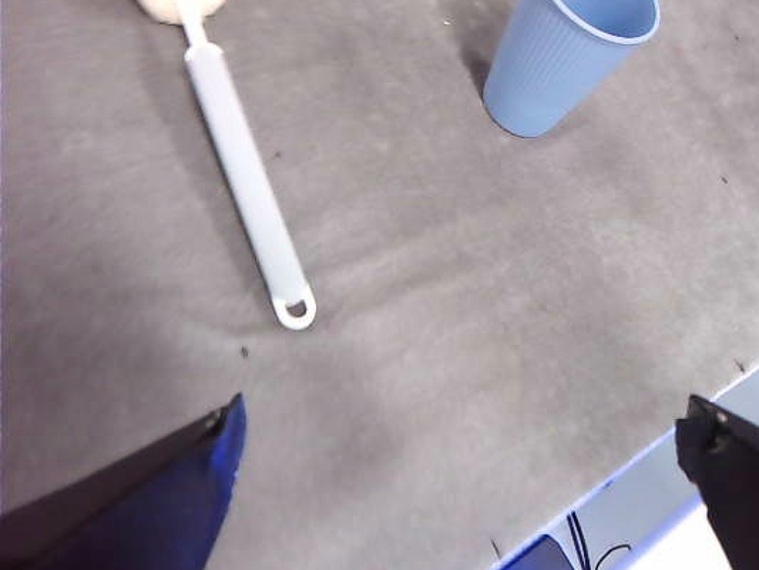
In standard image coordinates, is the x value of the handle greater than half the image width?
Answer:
no
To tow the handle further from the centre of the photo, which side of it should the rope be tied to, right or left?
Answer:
left
